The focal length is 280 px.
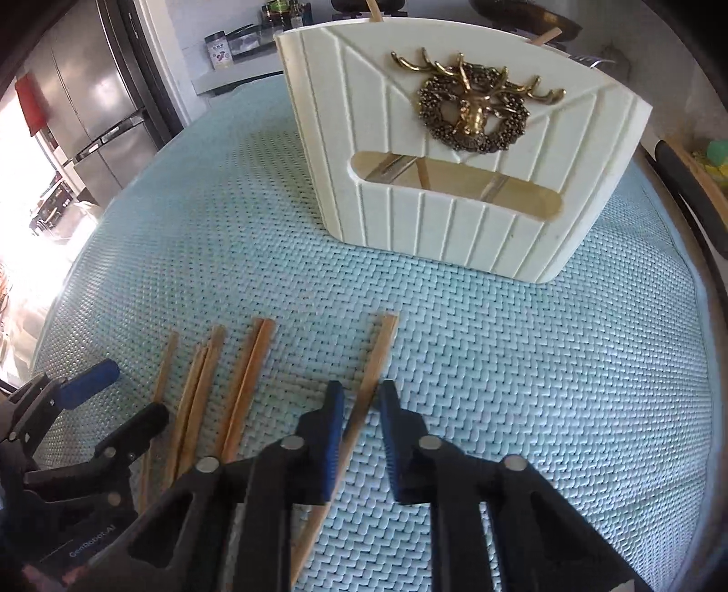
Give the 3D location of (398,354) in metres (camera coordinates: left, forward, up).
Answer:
(-0.019, 0.133, -0.019)

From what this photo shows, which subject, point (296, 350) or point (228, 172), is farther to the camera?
point (228, 172)

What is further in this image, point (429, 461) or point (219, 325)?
point (219, 325)

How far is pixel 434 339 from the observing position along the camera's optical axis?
0.134m

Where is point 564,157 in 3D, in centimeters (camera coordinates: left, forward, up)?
(-7.4, 6.8, 5.6)

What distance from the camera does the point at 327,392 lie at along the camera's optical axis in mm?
113

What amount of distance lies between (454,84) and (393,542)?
0.176 metres

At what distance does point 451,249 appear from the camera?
13.7 centimetres

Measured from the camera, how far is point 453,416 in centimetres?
11.7

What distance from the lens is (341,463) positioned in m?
0.111

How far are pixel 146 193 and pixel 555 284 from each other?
0.422 meters

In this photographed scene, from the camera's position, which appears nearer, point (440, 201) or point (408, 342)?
point (440, 201)

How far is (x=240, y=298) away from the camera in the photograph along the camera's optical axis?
158 millimetres

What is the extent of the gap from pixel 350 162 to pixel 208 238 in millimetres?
138

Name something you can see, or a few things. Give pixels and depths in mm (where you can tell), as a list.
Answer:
- cream utensil holder (432, 181)
- woven mat (500, 364): 124 mm

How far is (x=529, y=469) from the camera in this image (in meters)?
0.062

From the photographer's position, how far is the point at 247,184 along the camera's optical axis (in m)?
0.213

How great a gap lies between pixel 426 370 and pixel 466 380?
0.020 meters
